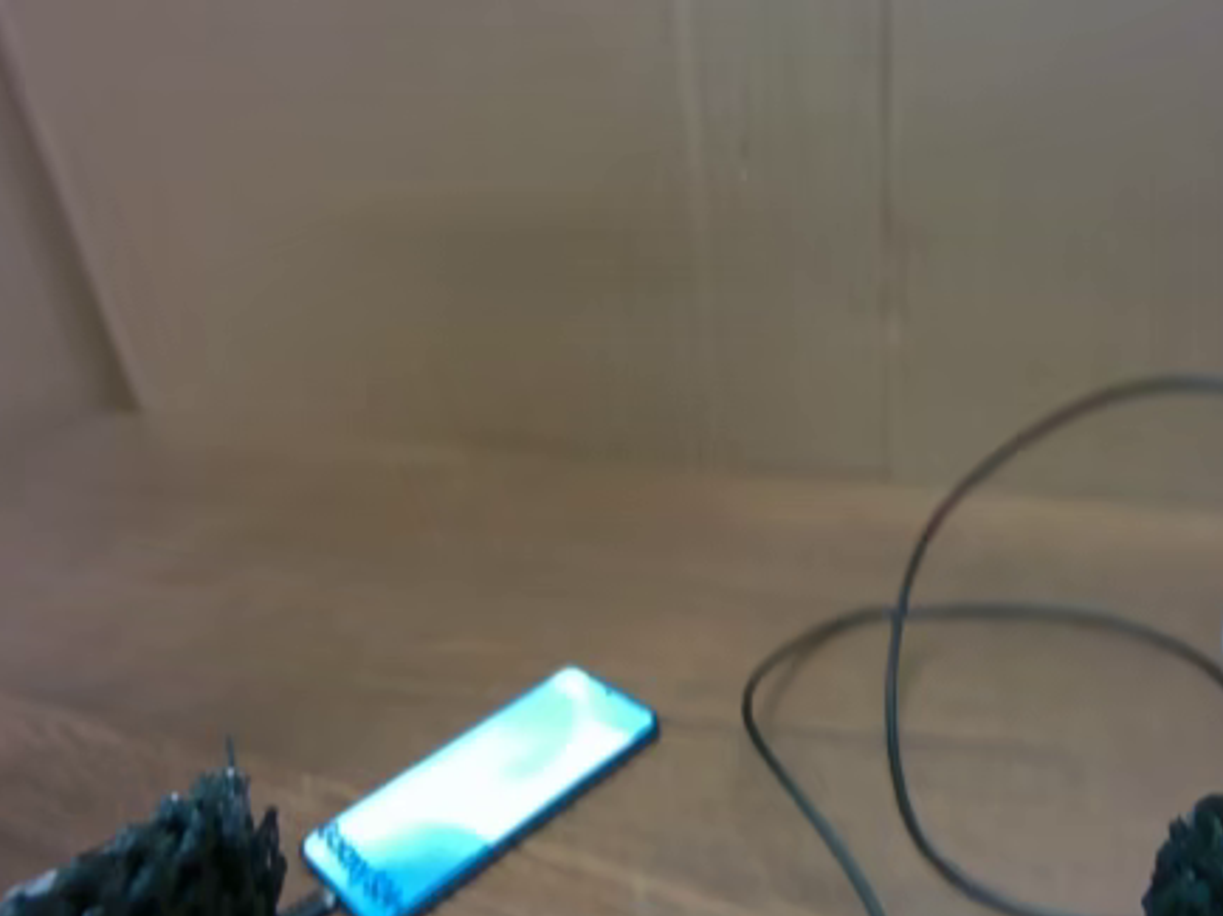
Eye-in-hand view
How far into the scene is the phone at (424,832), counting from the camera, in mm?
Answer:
That's 404 millimeters.
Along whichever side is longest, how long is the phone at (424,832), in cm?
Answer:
It comes to about 15.6 centimeters.
